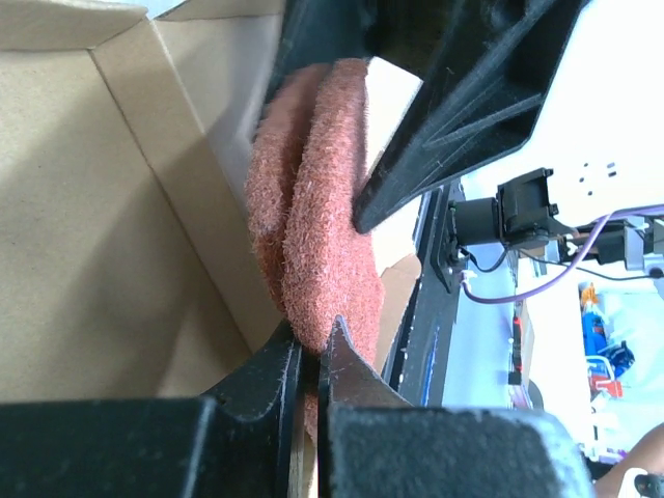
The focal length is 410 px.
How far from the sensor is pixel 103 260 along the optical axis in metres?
0.16

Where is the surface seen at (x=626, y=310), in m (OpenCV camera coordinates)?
(1.781, 0.362, 2.476)

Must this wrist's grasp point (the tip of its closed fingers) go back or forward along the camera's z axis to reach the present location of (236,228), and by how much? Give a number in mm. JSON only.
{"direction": "forward", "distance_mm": 35}

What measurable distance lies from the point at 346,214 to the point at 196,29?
110mm

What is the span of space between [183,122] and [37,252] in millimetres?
72

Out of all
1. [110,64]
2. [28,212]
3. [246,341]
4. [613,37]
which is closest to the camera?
[28,212]

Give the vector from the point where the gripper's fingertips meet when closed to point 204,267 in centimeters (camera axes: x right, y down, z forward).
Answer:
(-5.8, -1.7, 5.1)

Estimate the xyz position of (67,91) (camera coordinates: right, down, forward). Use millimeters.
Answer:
(-102, -60, 151)

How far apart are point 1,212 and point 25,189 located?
0.01 metres

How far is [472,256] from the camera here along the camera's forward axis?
1.976 ft

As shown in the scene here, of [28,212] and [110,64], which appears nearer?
[28,212]

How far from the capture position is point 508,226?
0.50 meters

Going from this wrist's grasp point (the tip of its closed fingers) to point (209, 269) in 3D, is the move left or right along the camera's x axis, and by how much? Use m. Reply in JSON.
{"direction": "left", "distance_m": 0.056}

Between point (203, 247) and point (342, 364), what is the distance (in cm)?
12.3

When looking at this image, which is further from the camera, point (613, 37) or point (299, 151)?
point (613, 37)

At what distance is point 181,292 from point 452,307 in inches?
17.15

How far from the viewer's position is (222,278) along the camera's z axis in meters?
0.20

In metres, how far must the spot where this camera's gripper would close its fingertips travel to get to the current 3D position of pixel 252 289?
0.06

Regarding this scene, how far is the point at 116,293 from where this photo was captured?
160mm

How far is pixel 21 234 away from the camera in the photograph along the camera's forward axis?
134 mm

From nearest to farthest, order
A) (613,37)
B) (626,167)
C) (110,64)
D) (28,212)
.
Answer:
1. (28,212)
2. (110,64)
3. (626,167)
4. (613,37)

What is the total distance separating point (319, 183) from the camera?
121 mm

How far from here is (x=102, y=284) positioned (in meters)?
0.15

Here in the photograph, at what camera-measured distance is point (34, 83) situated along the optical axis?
0.464 feet

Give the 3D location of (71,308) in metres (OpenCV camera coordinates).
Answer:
(-0.096, 0.020, 0.144)

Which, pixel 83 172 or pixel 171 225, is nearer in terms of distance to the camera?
pixel 83 172

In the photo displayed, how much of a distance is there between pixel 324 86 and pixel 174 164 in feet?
0.25
